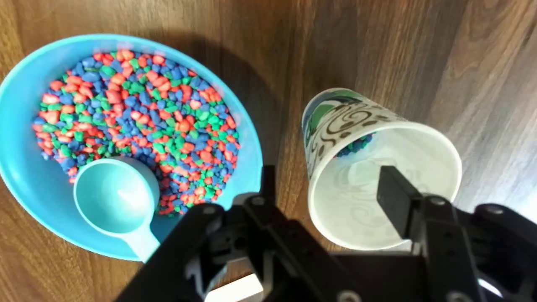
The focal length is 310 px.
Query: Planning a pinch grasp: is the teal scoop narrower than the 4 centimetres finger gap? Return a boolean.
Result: false
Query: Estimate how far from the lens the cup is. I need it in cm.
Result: approx. 18.6 centimetres
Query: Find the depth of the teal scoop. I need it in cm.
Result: approx. 24.9 centimetres
